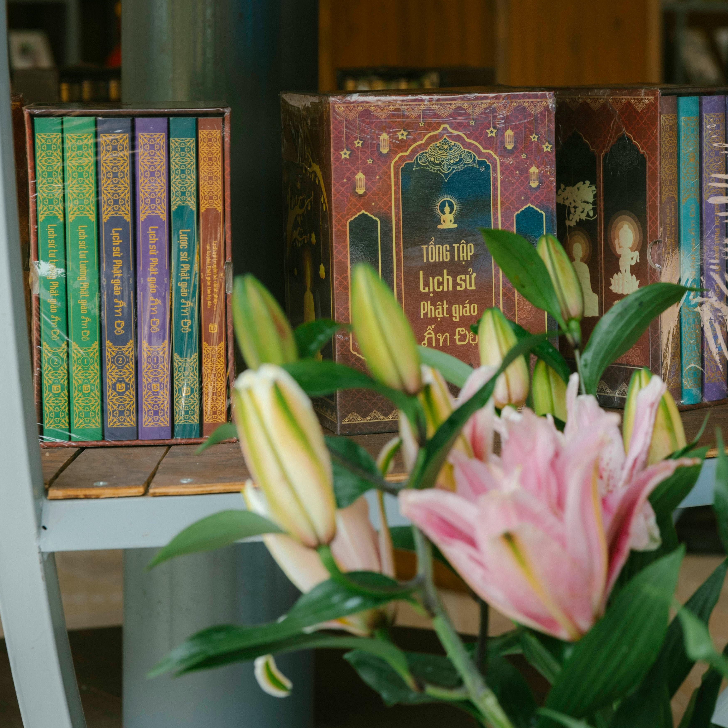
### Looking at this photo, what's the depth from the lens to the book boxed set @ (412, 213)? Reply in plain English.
Its depth is about 1.52 metres.

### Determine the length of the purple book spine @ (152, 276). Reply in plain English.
I make the purple book spine @ (152, 276) about 0.23 metres.

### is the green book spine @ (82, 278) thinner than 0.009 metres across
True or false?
false

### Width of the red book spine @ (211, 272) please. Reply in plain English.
Maybe 0.02 metres.

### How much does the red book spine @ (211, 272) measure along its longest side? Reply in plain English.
0.23 metres.

